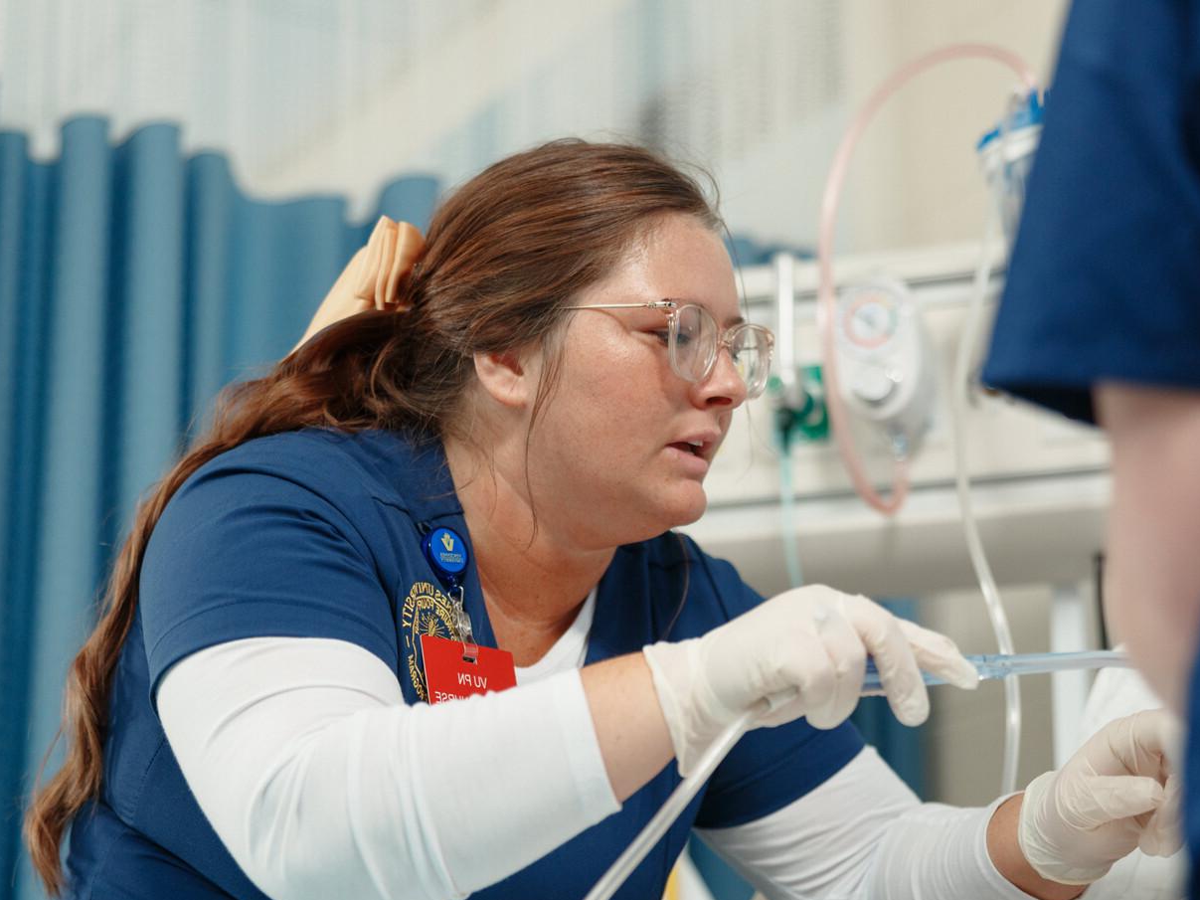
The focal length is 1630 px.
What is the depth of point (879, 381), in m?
1.865
